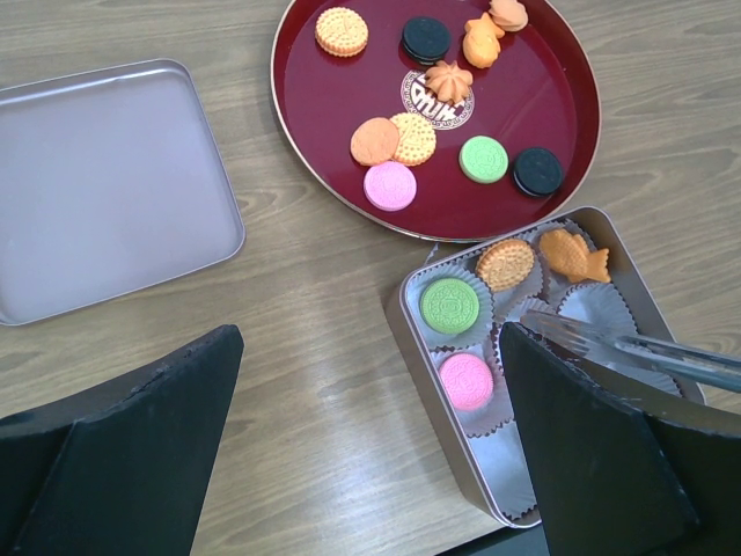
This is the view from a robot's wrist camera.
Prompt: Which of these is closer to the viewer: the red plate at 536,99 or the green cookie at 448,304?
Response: the green cookie

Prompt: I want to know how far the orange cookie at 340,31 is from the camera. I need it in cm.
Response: 40.0 centimetres

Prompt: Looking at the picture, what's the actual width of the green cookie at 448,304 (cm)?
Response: 4.5 centimetres

